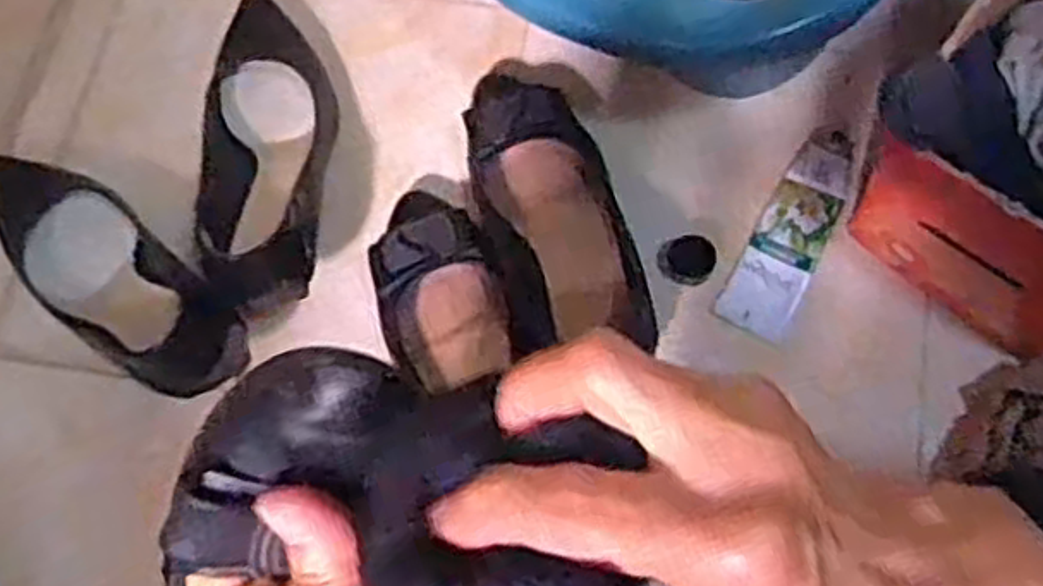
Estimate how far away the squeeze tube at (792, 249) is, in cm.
68.1
